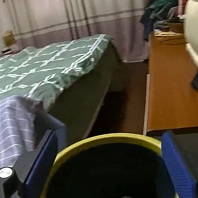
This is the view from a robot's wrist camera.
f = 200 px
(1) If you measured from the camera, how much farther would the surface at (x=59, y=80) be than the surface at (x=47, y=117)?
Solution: Close to 0.54 m.
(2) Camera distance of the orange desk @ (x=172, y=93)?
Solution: It's about 0.72 m away.
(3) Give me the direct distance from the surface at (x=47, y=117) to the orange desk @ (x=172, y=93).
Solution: I'd say 0.47 m.
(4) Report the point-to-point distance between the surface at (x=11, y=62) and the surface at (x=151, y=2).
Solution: That's roughly 1.77 m.
